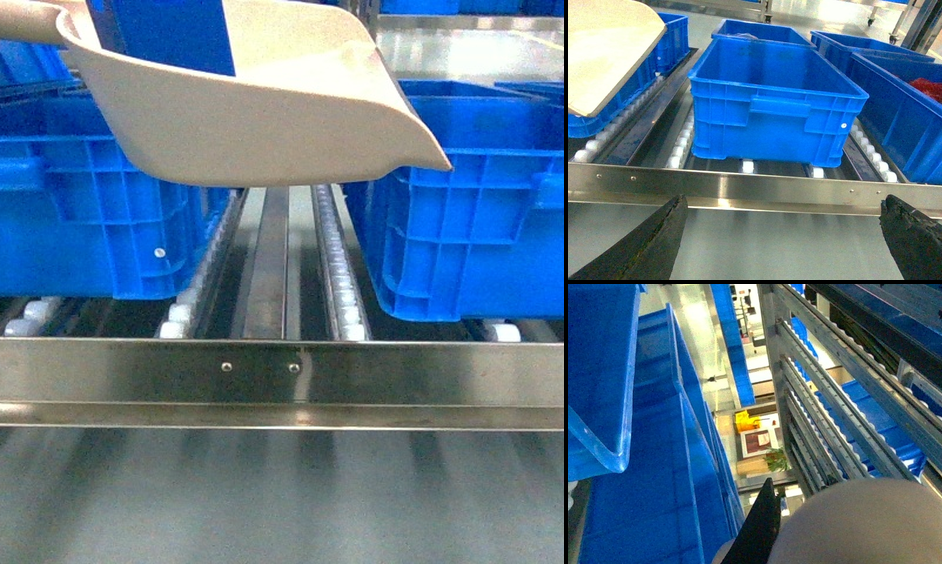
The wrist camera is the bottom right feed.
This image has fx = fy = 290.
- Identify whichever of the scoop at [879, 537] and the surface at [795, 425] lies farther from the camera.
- The surface at [795, 425]
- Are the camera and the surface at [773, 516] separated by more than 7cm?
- Yep
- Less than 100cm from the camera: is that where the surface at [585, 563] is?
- Yep
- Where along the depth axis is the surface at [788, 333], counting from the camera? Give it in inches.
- 39.2in
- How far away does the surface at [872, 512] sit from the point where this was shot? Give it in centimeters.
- 6.6cm
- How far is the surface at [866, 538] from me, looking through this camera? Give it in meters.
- 0.063m
